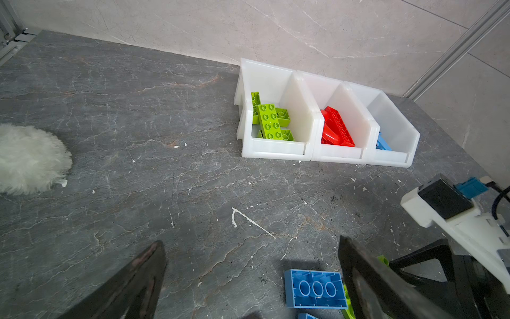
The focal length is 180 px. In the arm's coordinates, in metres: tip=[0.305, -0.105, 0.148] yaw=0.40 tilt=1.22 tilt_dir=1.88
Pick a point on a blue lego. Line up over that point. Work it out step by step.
Blue lego: at (314, 289)
Where the gripper would land: (222, 291)
Offset right in the picture ~ 0.103 m
Offset up in the picture ~ 0.001 m
Picture right, in the arm's axes = (cos(yaw), sin(yaw)) = (cos(0.40), sin(0.40)) = (0.921, 0.389)
Picture up, in the arm's axes = (-sin(yaw), cos(yaw)) = (-0.389, 0.921)
Move = offset right * picture right + offset up * picture up = 0.103 * (0.921, 0.389) + 0.001 * (-0.389, 0.921) = (0.094, 0.041) m
Goal = tip + move = (0.305, -0.105) + (0.094, 0.041) = (0.399, -0.064) m
Length of the move = sqrt(0.094**2 + 0.041**2) = 0.103 m
Lined up already (within 0.02 m)? 0.103 >= 0.02, so no
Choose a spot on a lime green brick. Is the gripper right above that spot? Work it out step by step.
Lime green brick: at (266, 110)
Where the gripper would land: (222, 291)
Offset right in the picture ~ 0.042 m
Offset up in the picture ~ 0.230 m
Picture right, in the arm's axes = (cos(yaw), sin(yaw)) = (cos(0.40), sin(0.40)) = (0.921, 0.389)
Picture up, in the arm's axes = (-sin(yaw), cos(yaw)) = (-0.389, 0.921)
Move = offset right * picture right + offset up * picture up = 0.042 * (0.921, 0.389) + 0.230 * (-0.389, 0.921) = (-0.051, 0.228) m
Goal = tip + move = (0.305, -0.105) + (-0.051, 0.228) = (0.254, 0.123) m
Length of the move = sqrt((-0.051)**2 + 0.228**2) = 0.234 m
Lined up (within 0.02 m)? 0.234 >= 0.02, so no
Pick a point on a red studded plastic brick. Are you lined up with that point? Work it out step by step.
Red studded plastic brick: at (333, 121)
Where the gripper would land: (222, 291)
Offset right in the picture ~ 0.190 m
Offset up in the picture ~ 0.259 m
Picture right, in the arm's axes = (cos(yaw), sin(yaw)) = (cos(0.40), sin(0.40)) = (0.921, 0.389)
Picture up, in the arm's axes = (-sin(yaw), cos(yaw)) = (-0.389, 0.921)
Move = offset right * picture right + offset up * picture up = 0.190 * (0.921, 0.389) + 0.259 * (-0.389, 0.921) = (0.074, 0.312) m
Goal = tip + move = (0.305, -0.105) + (0.074, 0.312) = (0.379, 0.207) m
Length of the move = sqrt(0.074**2 + 0.312**2) = 0.321 m
Lined up (within 0.02 m)? 0.321 >= 0.02, so no
